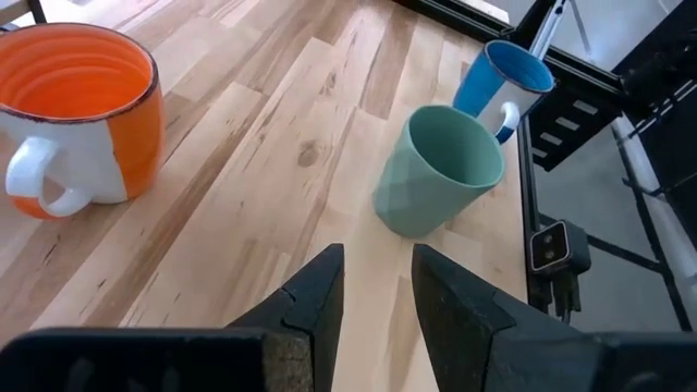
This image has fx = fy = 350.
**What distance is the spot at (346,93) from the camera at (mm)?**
431

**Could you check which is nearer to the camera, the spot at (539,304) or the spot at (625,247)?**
spot at (539,304)

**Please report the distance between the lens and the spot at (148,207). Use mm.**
279

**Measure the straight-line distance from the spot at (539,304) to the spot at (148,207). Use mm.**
362

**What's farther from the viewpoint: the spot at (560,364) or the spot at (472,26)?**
spot at (472,26)

